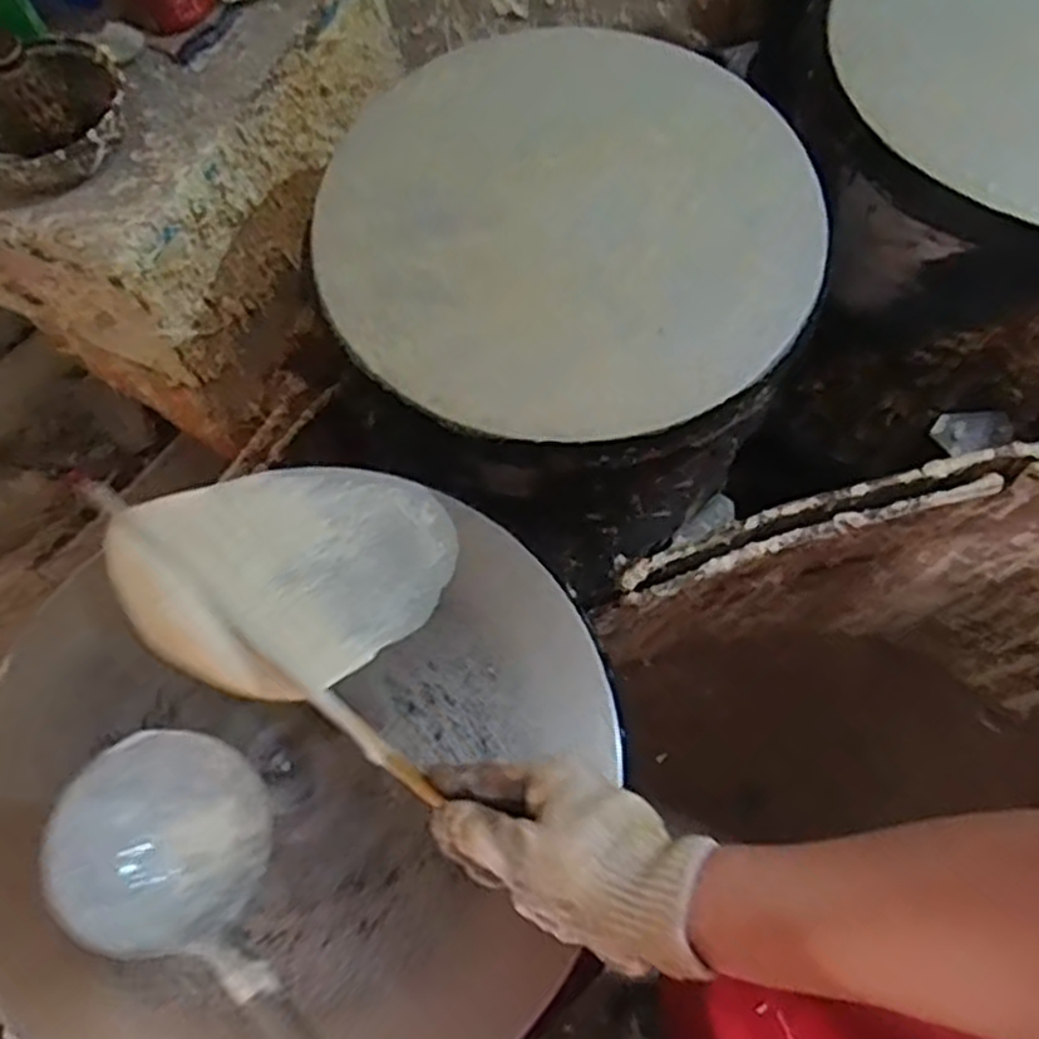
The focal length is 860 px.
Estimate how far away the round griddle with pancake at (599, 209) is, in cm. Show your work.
Opposite edges: (311, 235), (828, 235)
True size ≈ 39.0 cm
Apparent size = 828 - 311 = 517 px
Distance = focal length · true size / apparent size = 860 · 39.0 / 517 = 64.9 cm
